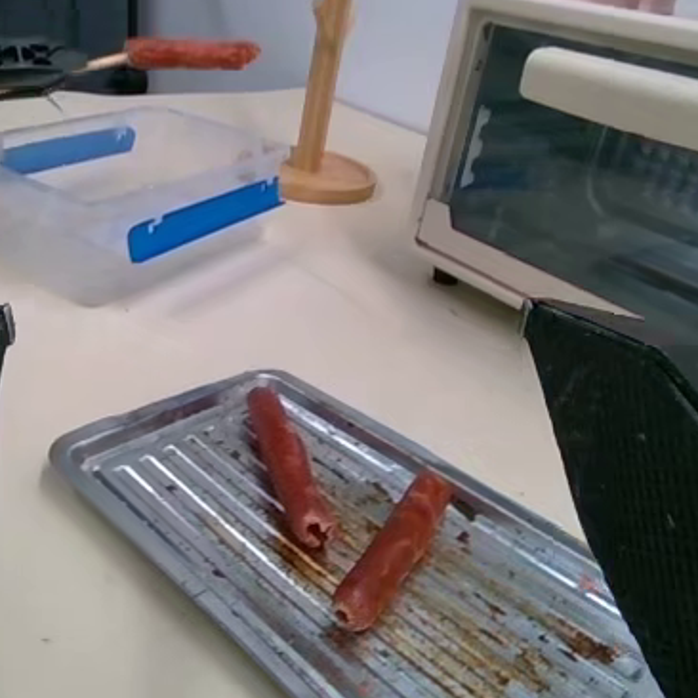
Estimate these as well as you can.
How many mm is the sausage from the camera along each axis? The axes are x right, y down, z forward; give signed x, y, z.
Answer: [52, 87, 249]
